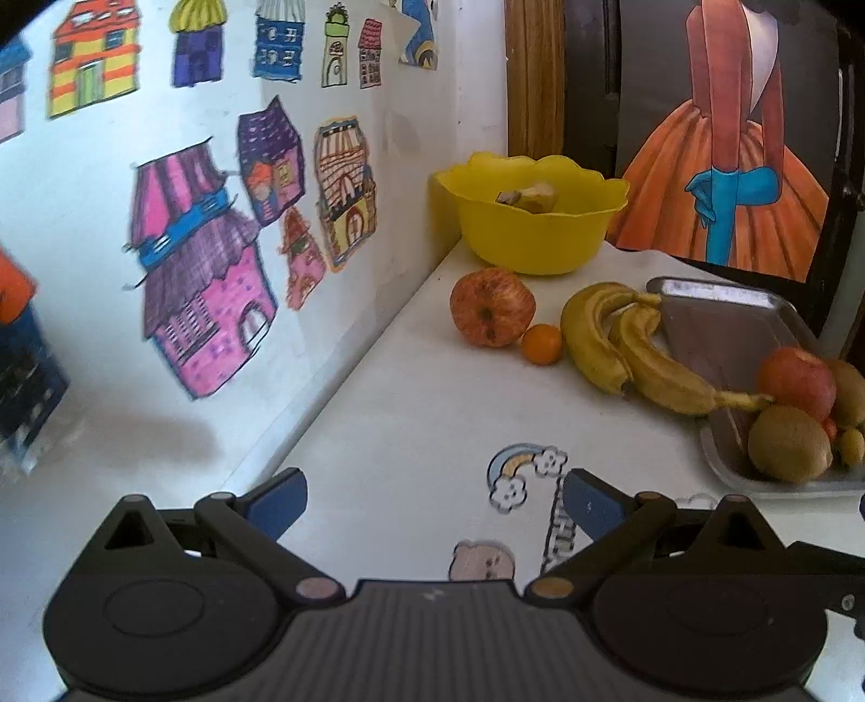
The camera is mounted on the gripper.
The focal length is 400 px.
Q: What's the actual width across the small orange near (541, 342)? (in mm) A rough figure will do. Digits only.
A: 32
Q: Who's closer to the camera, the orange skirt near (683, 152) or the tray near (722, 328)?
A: tray
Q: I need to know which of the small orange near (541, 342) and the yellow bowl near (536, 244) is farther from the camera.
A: yellow bowl
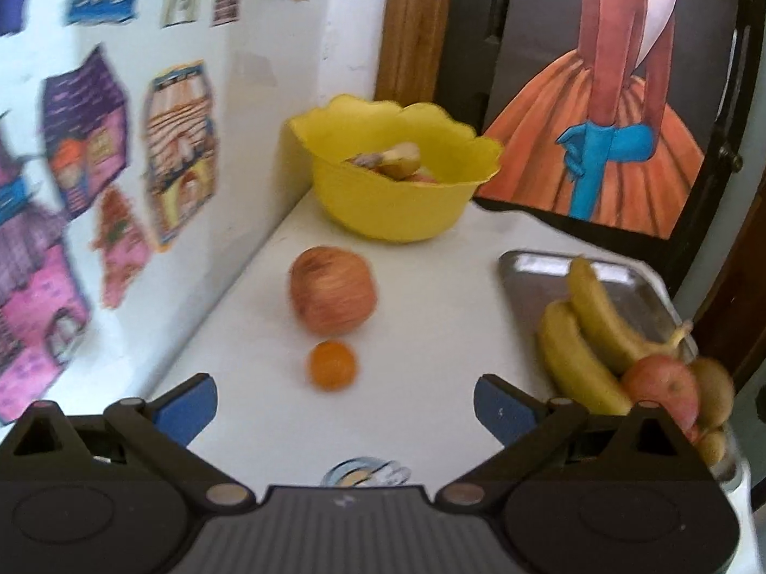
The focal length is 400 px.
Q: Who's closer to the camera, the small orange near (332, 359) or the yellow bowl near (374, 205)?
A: small orange
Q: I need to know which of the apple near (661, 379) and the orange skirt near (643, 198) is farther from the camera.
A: orange skirt
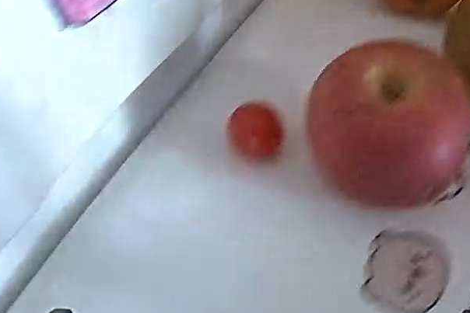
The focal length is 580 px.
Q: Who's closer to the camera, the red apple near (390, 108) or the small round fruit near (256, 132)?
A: red apple
